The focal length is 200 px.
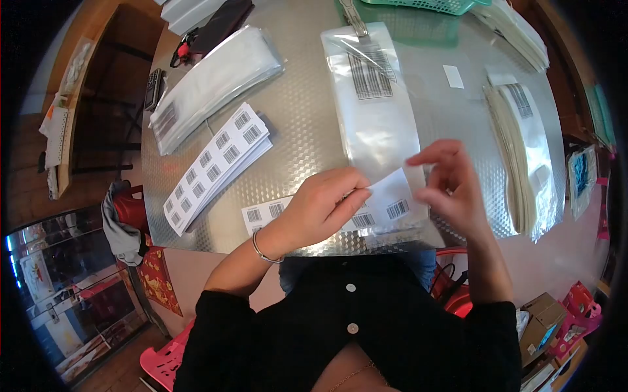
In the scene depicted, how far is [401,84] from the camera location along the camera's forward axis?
9.36 inches

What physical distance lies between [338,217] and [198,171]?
245mm

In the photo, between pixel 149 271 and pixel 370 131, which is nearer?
pixel 370 131

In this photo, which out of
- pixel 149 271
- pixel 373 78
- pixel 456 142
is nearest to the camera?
pixel 456 142

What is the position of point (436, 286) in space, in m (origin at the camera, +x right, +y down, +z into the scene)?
(0.392, 0.267, 0.520)

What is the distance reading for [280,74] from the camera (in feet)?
0.93

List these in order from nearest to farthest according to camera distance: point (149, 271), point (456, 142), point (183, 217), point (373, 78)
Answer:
point (456, 142) < point (373, 78) < point (183, 217) < point (149, 271)

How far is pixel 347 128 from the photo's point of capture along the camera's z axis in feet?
0.87

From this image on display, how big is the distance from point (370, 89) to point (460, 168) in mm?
171

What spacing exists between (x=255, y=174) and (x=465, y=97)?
99.9 centimetres

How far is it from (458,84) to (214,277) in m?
0.52

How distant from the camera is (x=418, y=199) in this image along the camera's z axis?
182 mm

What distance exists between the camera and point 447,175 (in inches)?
7.98

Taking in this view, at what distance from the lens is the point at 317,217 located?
0.651ft

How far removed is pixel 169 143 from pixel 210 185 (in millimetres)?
143

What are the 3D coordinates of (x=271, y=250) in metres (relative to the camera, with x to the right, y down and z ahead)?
(-0.051, 0.055, 0.228)

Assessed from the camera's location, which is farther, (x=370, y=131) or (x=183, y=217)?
(x=183, y=217)

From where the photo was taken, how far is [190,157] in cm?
33.4

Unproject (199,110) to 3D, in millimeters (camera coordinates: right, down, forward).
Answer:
(-199, -161, 278)

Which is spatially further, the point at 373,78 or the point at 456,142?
the point at 373,78

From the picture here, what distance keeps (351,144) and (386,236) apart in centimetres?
14.6

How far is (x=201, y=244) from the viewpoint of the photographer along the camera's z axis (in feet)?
5.29

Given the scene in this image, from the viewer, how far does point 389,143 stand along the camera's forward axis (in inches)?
10.34
